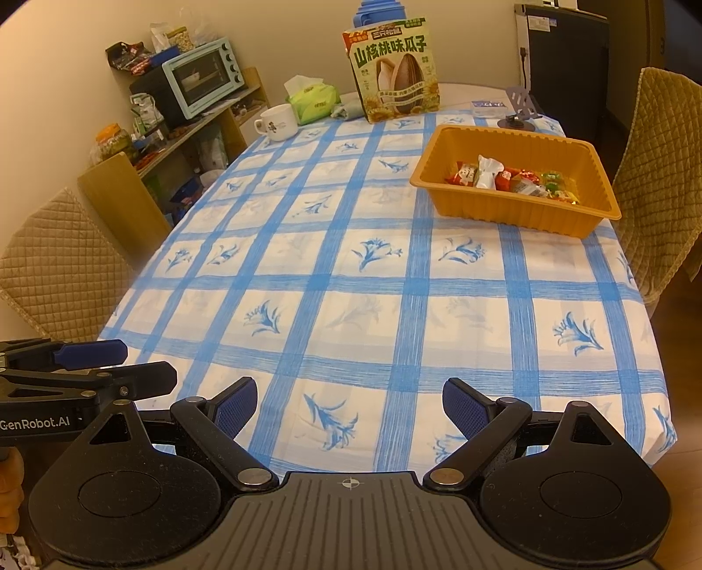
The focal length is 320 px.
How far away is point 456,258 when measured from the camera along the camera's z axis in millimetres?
382

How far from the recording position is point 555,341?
284 millimetres

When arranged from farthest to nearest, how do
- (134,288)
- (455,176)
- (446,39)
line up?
(446,39) → (134,288) → (455,176)

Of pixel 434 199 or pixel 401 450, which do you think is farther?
pixel 434 199

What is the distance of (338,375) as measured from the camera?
32.1cm

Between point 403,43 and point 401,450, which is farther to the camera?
point 403,43

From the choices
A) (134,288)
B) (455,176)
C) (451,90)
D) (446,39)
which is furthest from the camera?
(446,39)

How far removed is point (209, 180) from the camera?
1.284m

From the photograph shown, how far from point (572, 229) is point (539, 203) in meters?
0.072

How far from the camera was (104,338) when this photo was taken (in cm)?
45.5

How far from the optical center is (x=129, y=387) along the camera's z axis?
0.138 m

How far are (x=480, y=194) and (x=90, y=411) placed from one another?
0.421 meters

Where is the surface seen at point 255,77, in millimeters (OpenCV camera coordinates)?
(-477, -1135, 1315)

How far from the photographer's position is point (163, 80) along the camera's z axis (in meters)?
0.937

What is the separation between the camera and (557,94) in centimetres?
77.3

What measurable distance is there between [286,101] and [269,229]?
0.565 metres

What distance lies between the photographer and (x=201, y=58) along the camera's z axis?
1046 millimetres

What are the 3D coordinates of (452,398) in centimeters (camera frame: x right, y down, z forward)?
(4.0, 3.8, 12.2)

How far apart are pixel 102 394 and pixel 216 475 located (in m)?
0.105

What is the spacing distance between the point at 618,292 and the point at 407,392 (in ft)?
0.920

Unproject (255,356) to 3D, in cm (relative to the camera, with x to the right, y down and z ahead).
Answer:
(-10.8, 6.0, 35.9)

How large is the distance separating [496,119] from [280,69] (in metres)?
1.186

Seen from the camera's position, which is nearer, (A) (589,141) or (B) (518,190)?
(B) (518,190)
